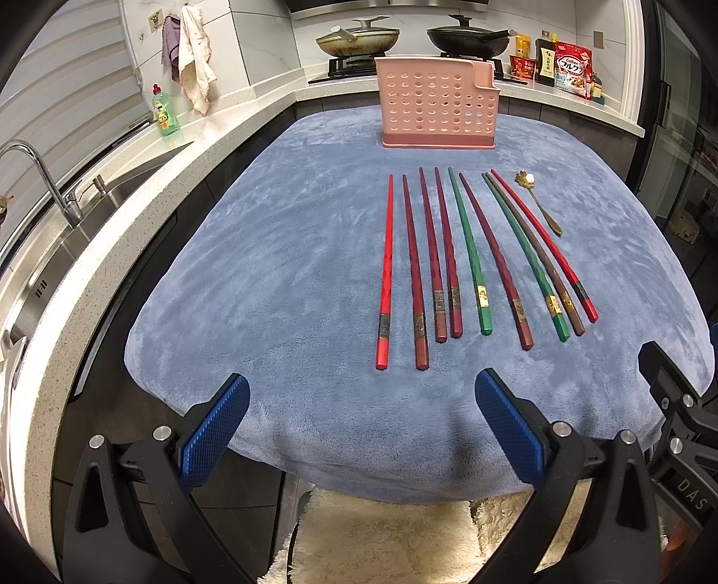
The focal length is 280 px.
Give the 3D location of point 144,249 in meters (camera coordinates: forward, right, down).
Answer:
(0.276, -0.280, -0.055)

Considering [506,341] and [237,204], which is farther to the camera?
[237,204]

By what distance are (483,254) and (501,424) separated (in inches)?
6.77

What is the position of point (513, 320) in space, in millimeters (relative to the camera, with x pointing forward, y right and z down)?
(180, 113, 22)

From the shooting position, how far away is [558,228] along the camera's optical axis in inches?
9.23

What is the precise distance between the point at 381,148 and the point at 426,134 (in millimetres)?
73

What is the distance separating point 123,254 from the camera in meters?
0.239

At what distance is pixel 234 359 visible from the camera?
0.187m

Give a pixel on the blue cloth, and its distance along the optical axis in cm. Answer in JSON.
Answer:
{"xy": [278, 251], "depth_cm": 25.6}

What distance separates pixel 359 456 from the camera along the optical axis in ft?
0.470

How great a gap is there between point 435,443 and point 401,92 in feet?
1.340

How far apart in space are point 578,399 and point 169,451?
0.728ft

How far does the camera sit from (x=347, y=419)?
15.5 cm

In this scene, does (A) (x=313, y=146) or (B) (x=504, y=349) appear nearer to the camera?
(B) (x=504, y=349)

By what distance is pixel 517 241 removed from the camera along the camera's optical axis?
0.760ft

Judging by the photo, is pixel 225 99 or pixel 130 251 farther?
pixel 225 99

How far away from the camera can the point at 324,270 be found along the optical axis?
0.761ft

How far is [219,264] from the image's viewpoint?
0.842 ft
